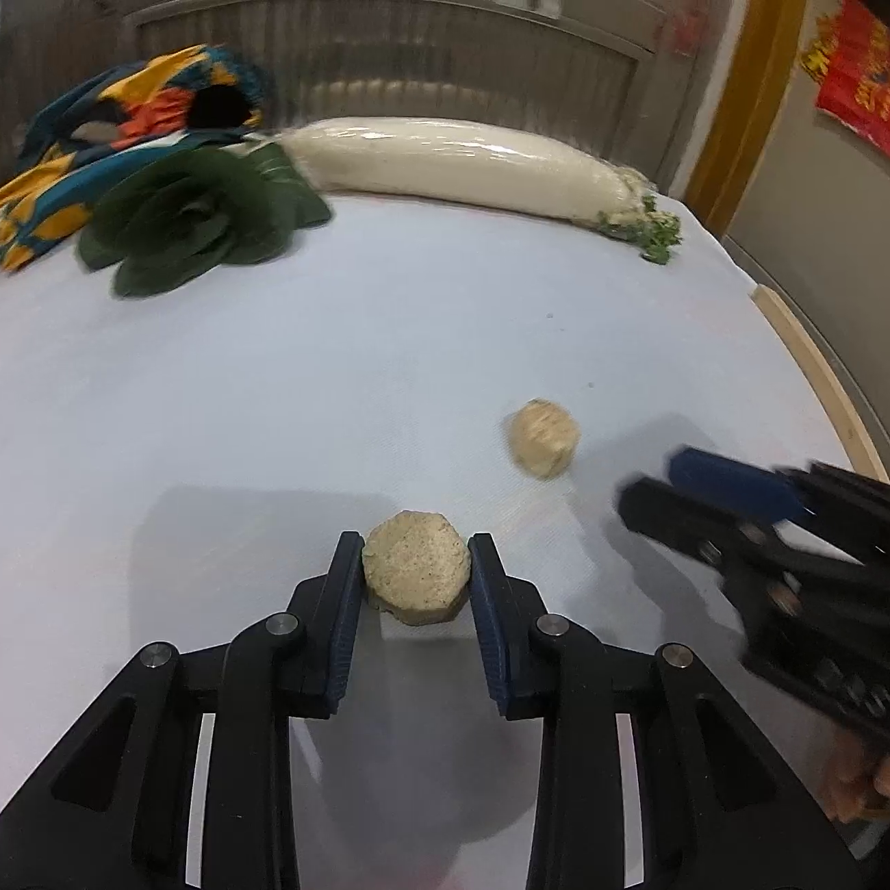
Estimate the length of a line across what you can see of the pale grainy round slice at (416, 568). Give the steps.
Actual span ≈ 3.1 cm
Opposite edges: (416, 511), (416, 624)
Span in pixels = 624 − 511 = 113 px
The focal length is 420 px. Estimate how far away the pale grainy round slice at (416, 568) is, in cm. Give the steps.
Distance = focal length × actual span / span in pixels = 420 × 3.1 / 113 = 11.5 cm
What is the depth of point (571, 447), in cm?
14.8
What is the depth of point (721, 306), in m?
0.274
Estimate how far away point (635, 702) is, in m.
0.063
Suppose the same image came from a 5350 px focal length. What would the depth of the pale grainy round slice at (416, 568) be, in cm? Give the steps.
Distance = focal length × actual span / span in pixels = 5350 × 3.1 / 113 = 146.8 cm
